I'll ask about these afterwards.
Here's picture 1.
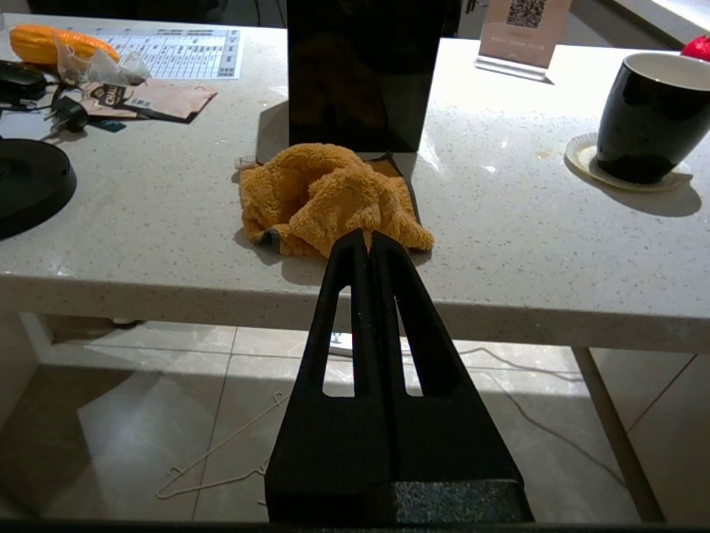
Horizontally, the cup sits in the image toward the right.
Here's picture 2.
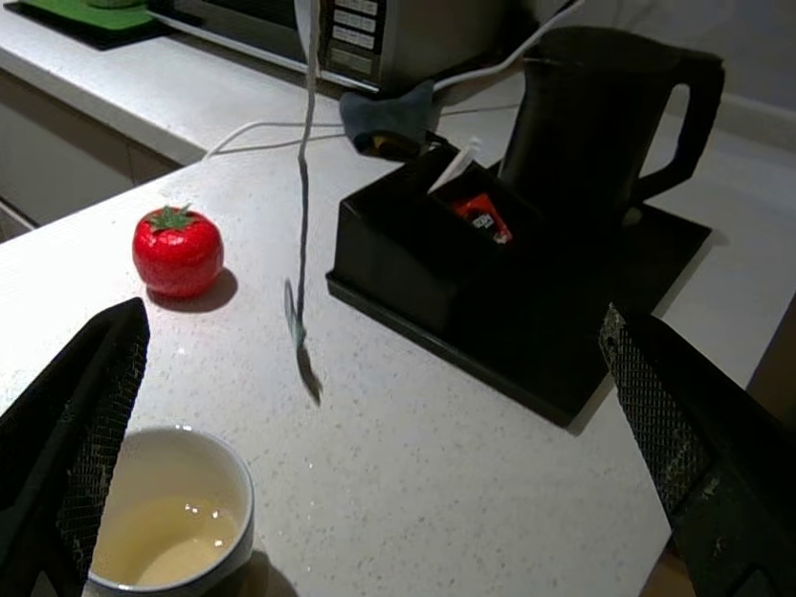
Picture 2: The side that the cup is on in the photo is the left.
